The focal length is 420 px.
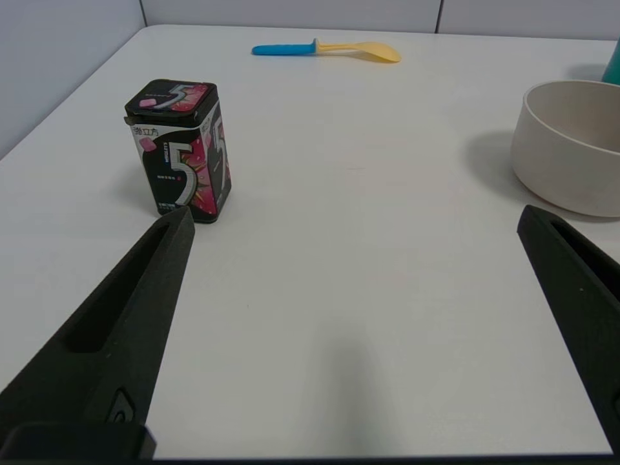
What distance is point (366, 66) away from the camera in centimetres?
48.0

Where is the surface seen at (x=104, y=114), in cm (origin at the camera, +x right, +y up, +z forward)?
(-18.9, 10.9, 39.4)

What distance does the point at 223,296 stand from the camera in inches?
9.12

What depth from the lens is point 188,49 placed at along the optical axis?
1.705 ft

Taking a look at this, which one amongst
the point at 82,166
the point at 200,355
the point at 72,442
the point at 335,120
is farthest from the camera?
the point at 335,120

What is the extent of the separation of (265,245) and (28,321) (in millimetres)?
131

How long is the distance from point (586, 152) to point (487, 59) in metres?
0.315

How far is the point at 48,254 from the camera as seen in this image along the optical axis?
0.258 meters

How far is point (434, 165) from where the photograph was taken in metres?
0.329

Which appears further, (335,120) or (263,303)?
(335,120)

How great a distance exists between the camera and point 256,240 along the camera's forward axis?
265mm

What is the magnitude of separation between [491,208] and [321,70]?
0.899ft

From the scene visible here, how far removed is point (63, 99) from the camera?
16.54 inches

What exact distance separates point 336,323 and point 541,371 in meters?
0.103

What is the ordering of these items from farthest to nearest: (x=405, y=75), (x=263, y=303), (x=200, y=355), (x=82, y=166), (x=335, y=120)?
(x=405, y=75)
(x=335, y=120)
(x=82, y=166)
(x=263, y=303)
(x=200, y=355)

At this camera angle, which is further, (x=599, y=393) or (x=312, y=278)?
(x=312, y=278)

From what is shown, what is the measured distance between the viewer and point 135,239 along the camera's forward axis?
0.879 feet

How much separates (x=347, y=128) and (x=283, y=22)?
0.301m

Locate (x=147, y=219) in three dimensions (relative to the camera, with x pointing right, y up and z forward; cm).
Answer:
(-10.8, 0.9, 28.2)

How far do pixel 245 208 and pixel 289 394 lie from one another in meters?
0.140

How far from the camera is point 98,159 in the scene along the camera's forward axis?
1.106 feet

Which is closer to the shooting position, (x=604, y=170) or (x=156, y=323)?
(x=156, y=323)

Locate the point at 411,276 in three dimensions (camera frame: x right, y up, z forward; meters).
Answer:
(0.059, -0.026, 0.241)
